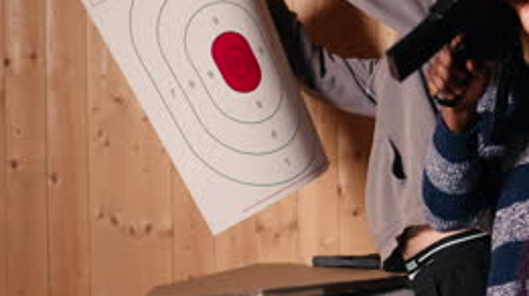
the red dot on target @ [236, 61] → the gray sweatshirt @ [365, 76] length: 0.32 m
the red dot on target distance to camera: 3.10 m
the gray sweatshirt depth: 3.19 m
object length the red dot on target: 0.15 m
